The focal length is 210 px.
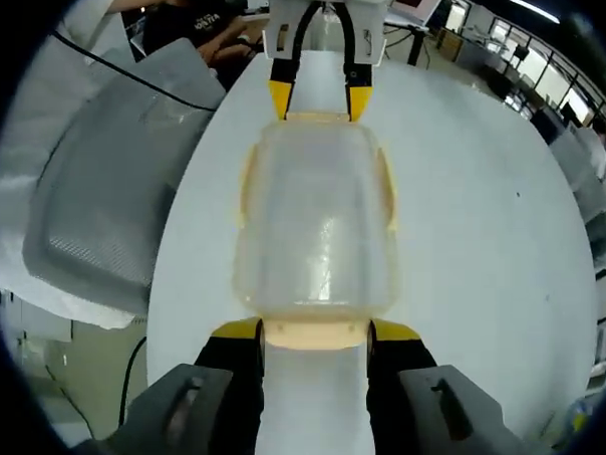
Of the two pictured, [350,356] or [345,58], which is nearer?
[345,58]

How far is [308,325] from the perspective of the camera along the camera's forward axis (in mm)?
117

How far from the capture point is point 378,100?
1.128 feet

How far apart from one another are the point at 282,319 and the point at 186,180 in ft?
0.81

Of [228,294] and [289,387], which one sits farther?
[228,294]

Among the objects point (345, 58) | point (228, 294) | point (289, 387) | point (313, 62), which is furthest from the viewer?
point (313, 62)

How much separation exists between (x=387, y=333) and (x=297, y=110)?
34.6 cm

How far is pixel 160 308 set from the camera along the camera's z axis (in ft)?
0.63

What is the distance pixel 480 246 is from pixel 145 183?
0.47 metres

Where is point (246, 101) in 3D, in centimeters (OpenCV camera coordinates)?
(-11.0, -23.8, 34.4)

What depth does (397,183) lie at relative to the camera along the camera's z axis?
10.06 inches

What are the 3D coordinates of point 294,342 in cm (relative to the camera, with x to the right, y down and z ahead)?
(-0.6, 6.9, 11.6)

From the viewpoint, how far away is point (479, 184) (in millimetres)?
260

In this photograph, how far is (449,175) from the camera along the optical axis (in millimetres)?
265

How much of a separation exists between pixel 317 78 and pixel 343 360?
496 mm

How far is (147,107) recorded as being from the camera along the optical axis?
0.22 m

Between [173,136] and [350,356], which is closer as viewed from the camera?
[350,356]

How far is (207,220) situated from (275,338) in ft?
0.57

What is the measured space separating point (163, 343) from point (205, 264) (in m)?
0.11

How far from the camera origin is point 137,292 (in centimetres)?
19.1

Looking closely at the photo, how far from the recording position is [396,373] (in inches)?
2.26

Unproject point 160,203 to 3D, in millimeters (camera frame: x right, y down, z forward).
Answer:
(-208, -35, 256)

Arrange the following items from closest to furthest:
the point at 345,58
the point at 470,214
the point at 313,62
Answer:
the point at 345,58 → the point at 470,214 → the point at 313,62
